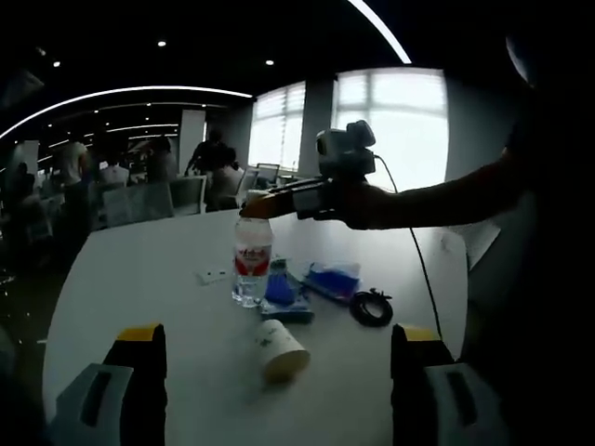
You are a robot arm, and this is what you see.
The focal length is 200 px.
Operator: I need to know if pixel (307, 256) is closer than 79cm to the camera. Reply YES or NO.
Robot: YES
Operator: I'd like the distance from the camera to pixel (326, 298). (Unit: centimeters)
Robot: 43.3cm
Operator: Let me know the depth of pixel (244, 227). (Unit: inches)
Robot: 10.0in
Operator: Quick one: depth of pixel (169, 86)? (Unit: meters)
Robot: 2.681m
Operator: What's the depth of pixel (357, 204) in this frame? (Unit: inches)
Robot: 9.7in
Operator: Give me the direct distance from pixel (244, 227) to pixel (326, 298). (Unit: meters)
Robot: 0.280m
